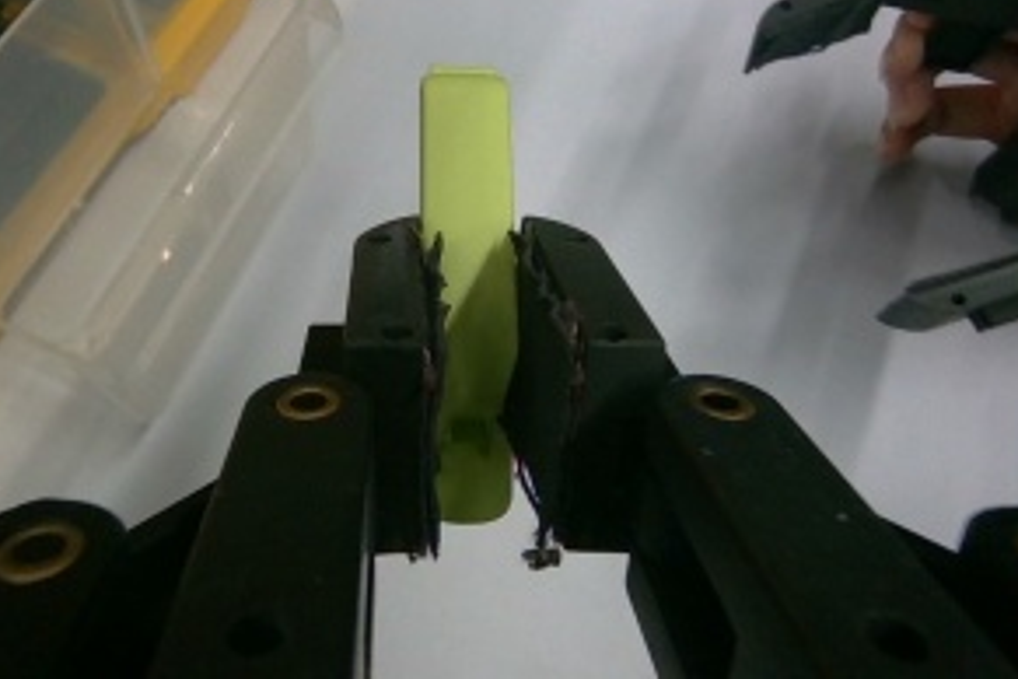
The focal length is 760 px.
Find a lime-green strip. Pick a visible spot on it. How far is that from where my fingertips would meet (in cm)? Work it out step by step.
Where the fingertips would meet: at (463, 310), depth ≈ 11.4 cm
Lime-green strip: at (463, 92), depth ≈ 9.6 cm
Forward = object depth − fingertip depth = 9.6 − 11.4 = -1.8 cm
Right of the fingertips ≈ -0.1 cm
Down from the fingertips ≈ -2.9 cm
Total distance = √(forward² + right² + down²) = √((-1.8)² + (-0.1)² + (-2.9)²) = 3.4 cm
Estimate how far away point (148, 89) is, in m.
0.280
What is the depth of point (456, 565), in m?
0.244
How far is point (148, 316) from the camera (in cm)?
17.3
